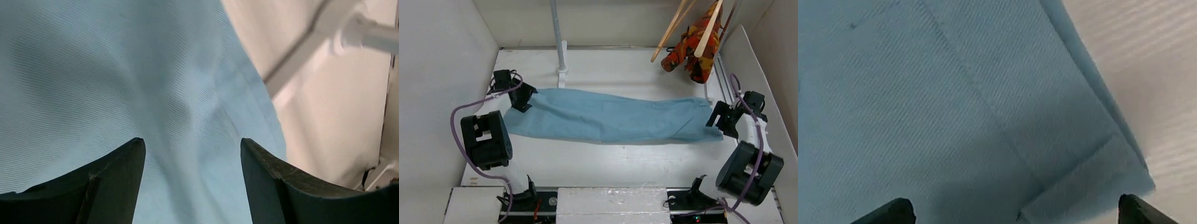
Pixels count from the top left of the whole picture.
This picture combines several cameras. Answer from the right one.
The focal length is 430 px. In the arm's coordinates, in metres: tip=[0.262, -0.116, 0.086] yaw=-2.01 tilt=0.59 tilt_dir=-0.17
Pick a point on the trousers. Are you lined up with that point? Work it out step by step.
Trousers: pixel (846, 50)
Going straight down, the gripper lands at: (1043, 150)
Gap right in the picture ≈ -0.097 m
Gap up in the picture ≈ 0.049 m
Picture right, in the arm's axes = (cos(yaw), sin(yaw)) = (cos(-2.01), sin(-2.01)) = (-0.425, -0.905)
Picture up, in the arm's axes = (-sin(yaw), cos(yaw)) = (0.905, -0.425)
Move = gap right × picture right + gap up × picture up = -0.097 × (-0.425, -0.905) + 0.049 × (0.905, -0.425) = (0.086, 0.067) m
Target = tip + move = (0.262, -0.116) + (0.086, 0.067) = (0.348, -0.049) m
Length of the move = √(0.086² + 0.067²) = 0.109 m
Lined up (within 0.02 m)? 0.109 ≥ 0.02, so no
